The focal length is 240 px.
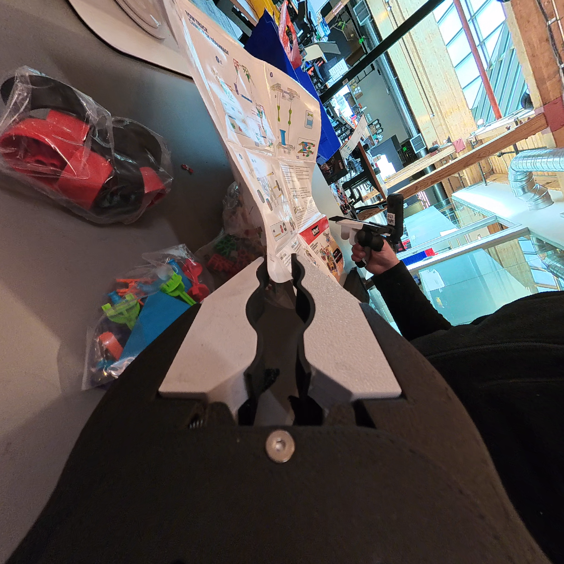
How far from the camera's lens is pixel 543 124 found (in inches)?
115.69

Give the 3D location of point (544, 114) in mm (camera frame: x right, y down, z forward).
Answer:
(3215, -2050, 2895)

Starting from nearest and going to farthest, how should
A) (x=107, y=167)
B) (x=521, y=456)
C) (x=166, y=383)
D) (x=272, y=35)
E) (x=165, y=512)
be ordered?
(x=165, y=512)
(x=166, y=383)
(x=107, y=167)
(x=521, y=456)
(x=272, y=35)

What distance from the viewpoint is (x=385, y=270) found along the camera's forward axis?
62.5 centimetres

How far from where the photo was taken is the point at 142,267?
179 millimetres

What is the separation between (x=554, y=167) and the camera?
103.27 inches

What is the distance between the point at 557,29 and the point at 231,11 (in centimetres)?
360.1

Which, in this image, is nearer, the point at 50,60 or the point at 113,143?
the point at 113,143

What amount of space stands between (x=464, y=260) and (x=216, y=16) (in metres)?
4.204

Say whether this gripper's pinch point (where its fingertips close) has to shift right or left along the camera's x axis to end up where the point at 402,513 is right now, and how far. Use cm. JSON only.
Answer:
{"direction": "right", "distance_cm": 2.1}

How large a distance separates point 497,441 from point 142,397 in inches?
13.36

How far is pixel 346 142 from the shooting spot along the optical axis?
209.6 cm

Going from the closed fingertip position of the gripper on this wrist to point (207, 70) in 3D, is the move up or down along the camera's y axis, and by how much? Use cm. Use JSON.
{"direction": "up", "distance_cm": 17.5}

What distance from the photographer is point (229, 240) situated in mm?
255

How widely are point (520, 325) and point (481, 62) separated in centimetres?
677.3

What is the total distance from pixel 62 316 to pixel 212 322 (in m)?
0.125

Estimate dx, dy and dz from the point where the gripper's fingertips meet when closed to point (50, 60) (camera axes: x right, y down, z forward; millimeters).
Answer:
(-194, -171, 47)

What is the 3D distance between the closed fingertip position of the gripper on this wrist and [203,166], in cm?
23.3

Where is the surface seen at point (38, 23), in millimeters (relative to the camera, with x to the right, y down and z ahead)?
(-208, -221, 202)

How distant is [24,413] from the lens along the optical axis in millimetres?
120

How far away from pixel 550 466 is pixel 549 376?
0.297 feet

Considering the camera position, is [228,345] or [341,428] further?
[228,345]

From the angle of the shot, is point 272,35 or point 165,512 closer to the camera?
point 165,512

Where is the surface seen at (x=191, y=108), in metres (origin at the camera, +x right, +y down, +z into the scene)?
(-0.129, -0.247, 0.337)

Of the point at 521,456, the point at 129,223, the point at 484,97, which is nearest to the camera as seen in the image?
the point at 129,223

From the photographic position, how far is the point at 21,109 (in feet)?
0.455

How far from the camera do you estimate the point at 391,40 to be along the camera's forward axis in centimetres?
122.9
